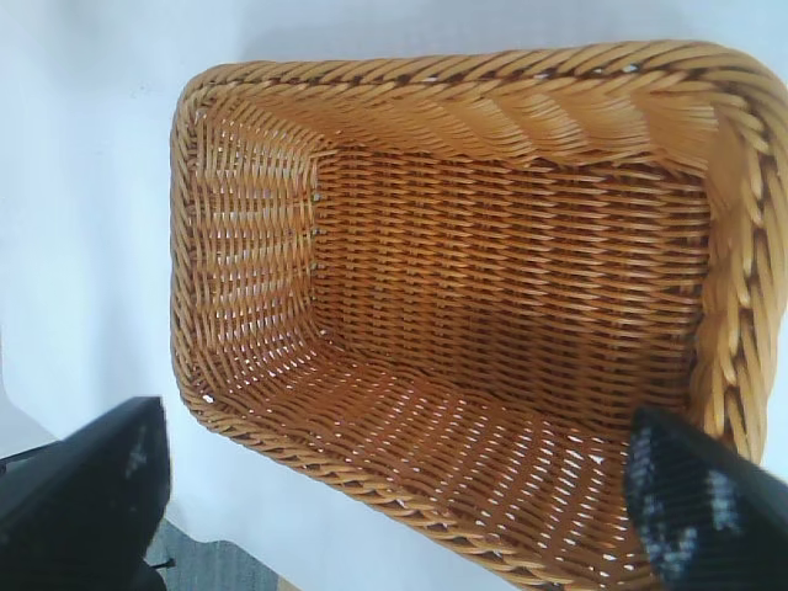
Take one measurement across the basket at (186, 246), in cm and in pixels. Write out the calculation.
Physical size ≈ 18.8 cm
Edge pixels: (478, 56), (478, 563)
Size in pixels = 563 - 56 = 507 px
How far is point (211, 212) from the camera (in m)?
0.341
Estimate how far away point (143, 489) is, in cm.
10.7
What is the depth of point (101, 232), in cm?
57.2
